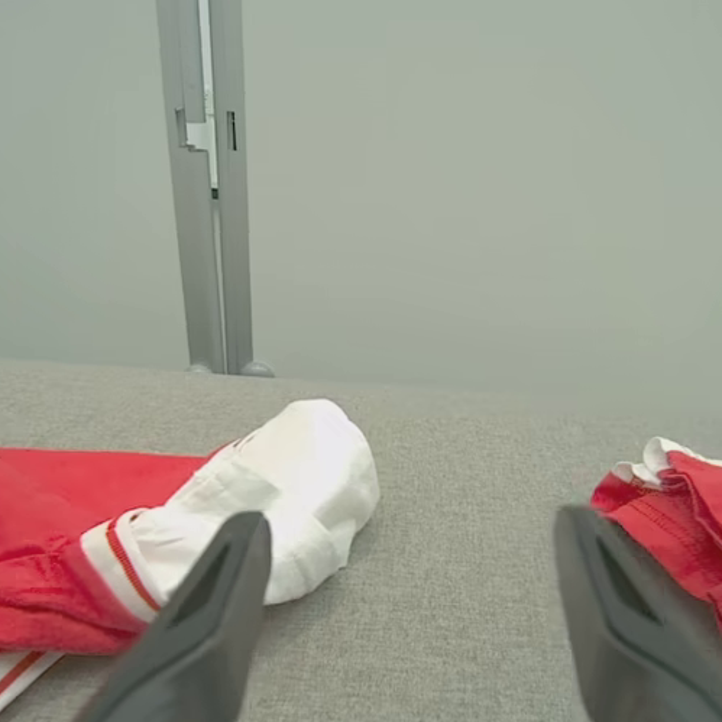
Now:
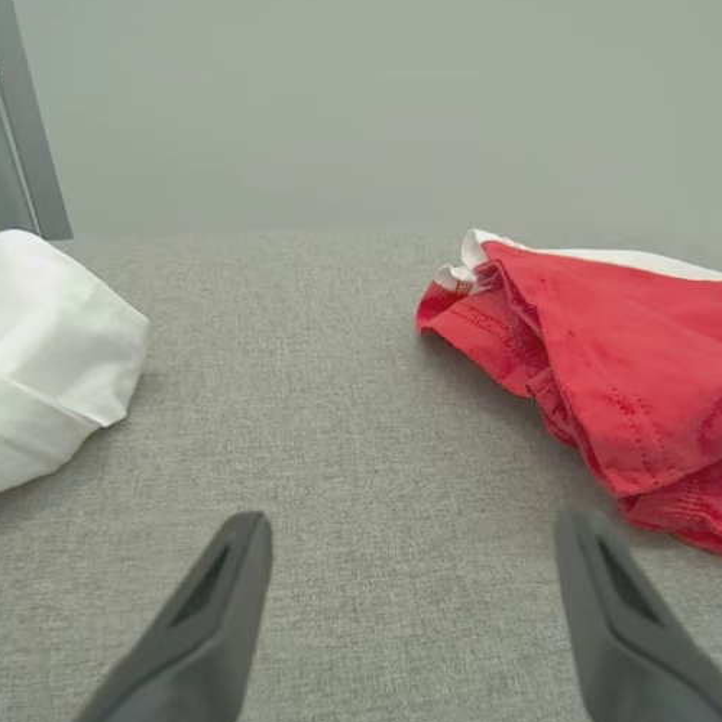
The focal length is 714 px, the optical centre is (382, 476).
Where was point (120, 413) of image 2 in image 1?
[347, 557]
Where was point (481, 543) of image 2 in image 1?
out of view
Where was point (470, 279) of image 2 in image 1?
[653, 481]
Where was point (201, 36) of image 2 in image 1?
[394, 209]
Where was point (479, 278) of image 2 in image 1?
[662, 482]
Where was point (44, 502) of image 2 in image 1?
[281, 631]
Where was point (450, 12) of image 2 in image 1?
[617, 208]
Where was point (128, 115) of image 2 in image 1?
[319, 265]
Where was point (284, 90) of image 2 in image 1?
[457, 259]
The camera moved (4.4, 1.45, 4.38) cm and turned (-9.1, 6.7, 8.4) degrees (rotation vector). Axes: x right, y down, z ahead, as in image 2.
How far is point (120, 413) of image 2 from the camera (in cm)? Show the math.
In image 1: (347, 557)
Lens distortion: small
With the camera's turn undone = (347, 557) rotated by (9.1, -6.7, -8.4) degrees = (267, 454)
Shift in x = 267 - 120 = 147 px
Pixels from centre = 267 - 382 = -115 px
Depth = (focal length × move right - pixels from centre × move ahead) / shift = (714 × 4.4 - (-115) × 4.38) / 147 = (3141.6 - (-503.7)) / 147 = 3645.3 / 147 = 24.8 cm
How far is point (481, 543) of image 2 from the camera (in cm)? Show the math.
In image 1: out of view, so can't triangulate
Depth ≈ 22.3 cm
